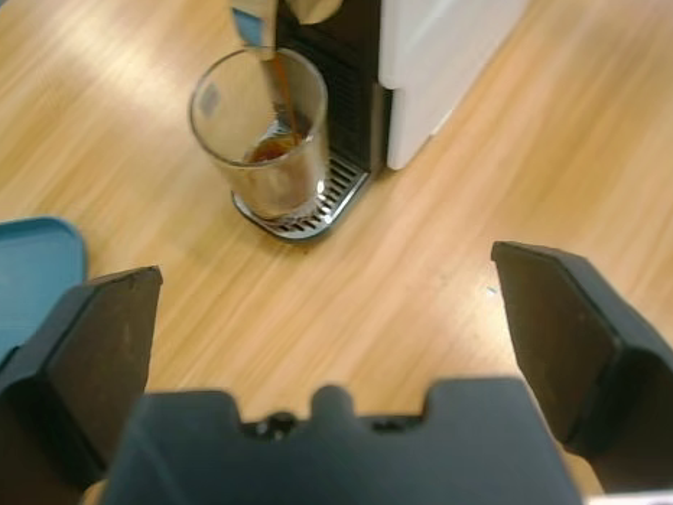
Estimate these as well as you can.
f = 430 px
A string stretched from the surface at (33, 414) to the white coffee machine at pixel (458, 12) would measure 25.7 cm.
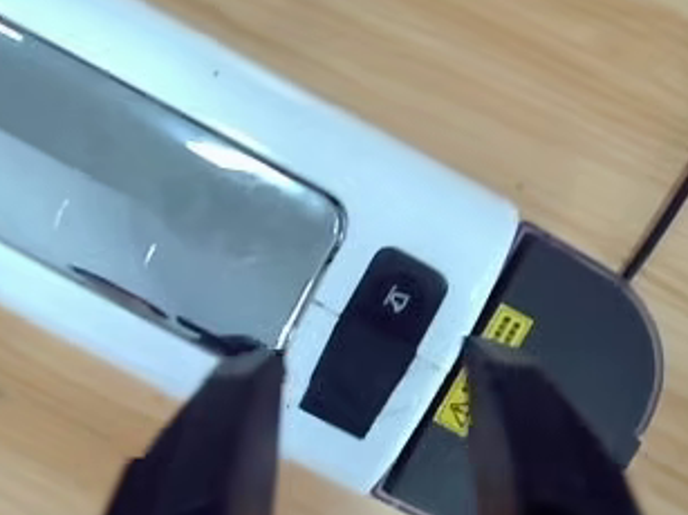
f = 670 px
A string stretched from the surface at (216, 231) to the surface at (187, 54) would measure 5.0 cm.
